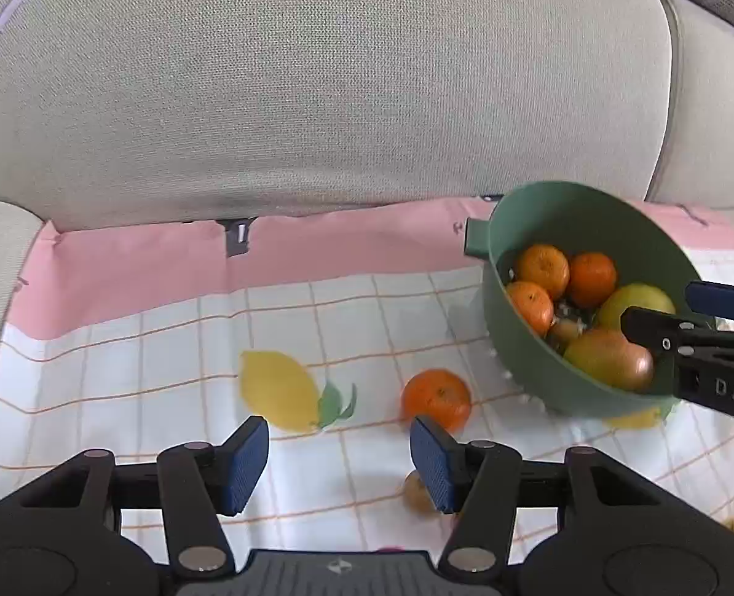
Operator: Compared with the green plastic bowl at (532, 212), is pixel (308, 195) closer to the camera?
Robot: no
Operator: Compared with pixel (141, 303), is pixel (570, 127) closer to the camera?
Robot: no
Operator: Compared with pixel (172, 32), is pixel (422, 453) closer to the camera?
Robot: yes
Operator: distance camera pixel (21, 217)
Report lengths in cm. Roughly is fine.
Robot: 36 centimeters
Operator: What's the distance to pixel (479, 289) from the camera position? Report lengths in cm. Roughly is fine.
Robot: 37 centimeters
